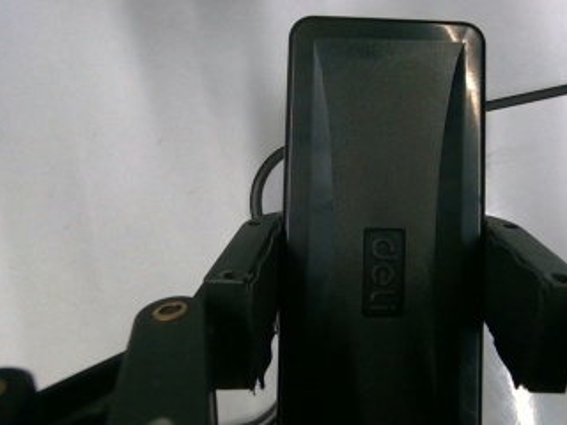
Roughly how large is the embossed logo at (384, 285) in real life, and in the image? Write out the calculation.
True span ≈ 1.8 cm
Opposite edges: (384, 229), (384, 316)
Span in the image = 316 − 229 = 87 px
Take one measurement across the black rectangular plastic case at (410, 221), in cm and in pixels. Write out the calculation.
True span ≈ 4.1 cm
Opposite edges: (285, 220), (480, 222)
Span in the image = √((480 − 285)² + (222 − 220)²) = 195 px
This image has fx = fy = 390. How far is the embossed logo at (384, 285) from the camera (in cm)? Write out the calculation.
Depth = focal length × true span ÷ span in the image = 390 × 1.8 ÷ 87 = 8.1 cm
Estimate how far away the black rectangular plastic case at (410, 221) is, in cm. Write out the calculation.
Depth = focal length × true span ÷ span in the image = 390 × 4.1 ÷ 195 = 8.2 cm
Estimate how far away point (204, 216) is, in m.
0.12
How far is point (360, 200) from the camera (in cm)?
8.0
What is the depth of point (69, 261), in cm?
12.0
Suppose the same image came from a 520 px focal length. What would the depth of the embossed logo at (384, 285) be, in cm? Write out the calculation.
Depth = focal length × true span ÷ span in the image = 520 × 1.8 ÷ 87 = 10.8 cm
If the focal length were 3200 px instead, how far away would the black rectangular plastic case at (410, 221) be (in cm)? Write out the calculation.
Depth = focal length × true span ÷ span in the image = 3200 × 4.1 ÷ 195 = 67.3 cm
